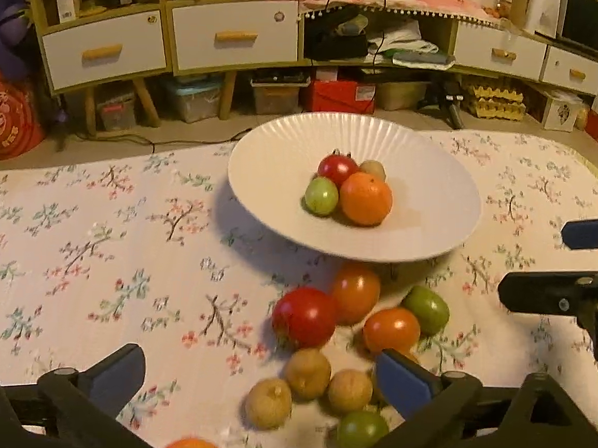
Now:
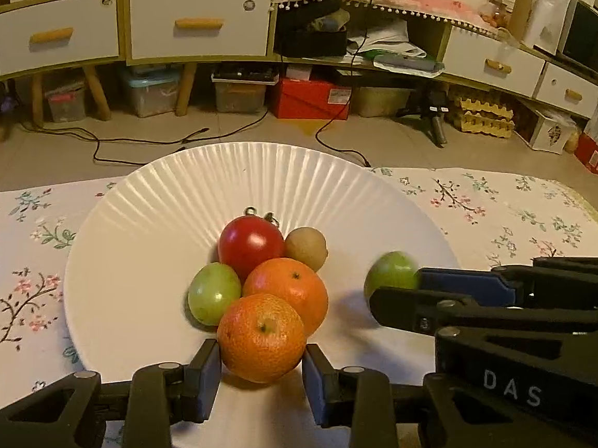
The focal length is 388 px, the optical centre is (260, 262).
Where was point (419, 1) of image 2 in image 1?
[427, 1]
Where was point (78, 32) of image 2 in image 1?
[126, 48]
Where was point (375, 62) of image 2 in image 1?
[393, 59]
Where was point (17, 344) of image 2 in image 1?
[180, 242]
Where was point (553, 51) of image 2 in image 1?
[552, 34]
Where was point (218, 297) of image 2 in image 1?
[325, 194]
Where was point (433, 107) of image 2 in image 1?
[449, 97]
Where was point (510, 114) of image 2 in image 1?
[520, 97]
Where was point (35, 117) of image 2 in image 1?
[88, 127]
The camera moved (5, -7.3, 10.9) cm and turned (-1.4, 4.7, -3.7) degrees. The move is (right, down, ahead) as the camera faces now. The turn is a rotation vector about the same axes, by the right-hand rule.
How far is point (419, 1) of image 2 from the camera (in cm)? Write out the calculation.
Same point in image 1: (427, 1)
Lens distortion: too large to triangulate
Depth by eye ≈ 84.9 cm
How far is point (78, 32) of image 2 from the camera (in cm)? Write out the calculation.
Same point in image 1: (126, 48)
Lens distortion: too large to triangulate
Depth by eye ≈ 76.8 cm
